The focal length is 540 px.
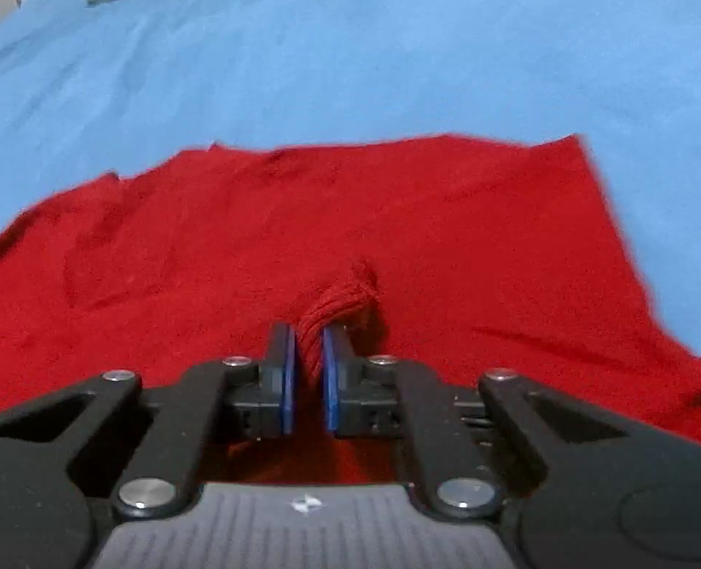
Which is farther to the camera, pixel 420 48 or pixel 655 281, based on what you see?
pixel 420 48

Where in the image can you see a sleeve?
[343,303]

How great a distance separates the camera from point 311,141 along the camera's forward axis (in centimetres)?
29.1

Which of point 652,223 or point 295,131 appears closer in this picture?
point 652,223

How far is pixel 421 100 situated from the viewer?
30.8 centimetres

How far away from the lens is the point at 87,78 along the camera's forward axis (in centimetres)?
47.9

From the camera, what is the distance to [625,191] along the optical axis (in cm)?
21.4

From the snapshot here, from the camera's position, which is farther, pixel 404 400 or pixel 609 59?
pixel 609 59

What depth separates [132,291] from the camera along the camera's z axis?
0.210m

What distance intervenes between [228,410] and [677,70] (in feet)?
1.130

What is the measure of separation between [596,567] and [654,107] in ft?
0.954

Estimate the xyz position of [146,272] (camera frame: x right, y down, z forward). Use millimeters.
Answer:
(-86, -4, 217)

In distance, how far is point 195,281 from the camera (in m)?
0.207

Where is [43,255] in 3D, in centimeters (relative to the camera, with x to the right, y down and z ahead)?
(-14.6, -1.1, 23.0)

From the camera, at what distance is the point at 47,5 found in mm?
916

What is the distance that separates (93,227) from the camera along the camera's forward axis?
0.235 meters

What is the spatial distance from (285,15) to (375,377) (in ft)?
1.644

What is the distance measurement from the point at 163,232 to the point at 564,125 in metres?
0.210
